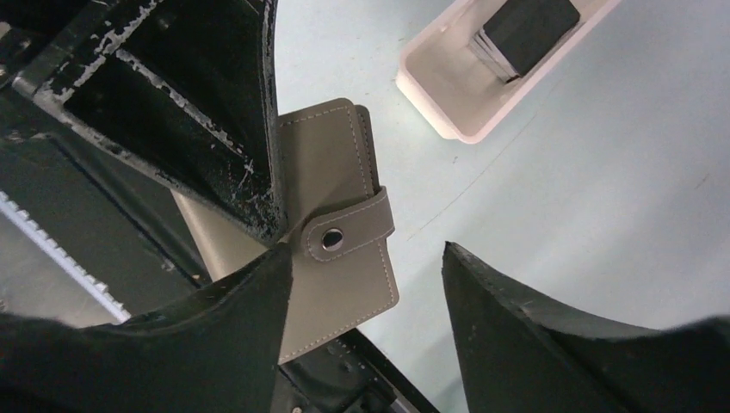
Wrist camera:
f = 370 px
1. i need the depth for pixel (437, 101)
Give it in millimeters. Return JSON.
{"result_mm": 361}
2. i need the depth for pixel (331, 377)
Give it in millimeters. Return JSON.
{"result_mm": 362}
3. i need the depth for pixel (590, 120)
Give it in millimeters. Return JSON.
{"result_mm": 389}
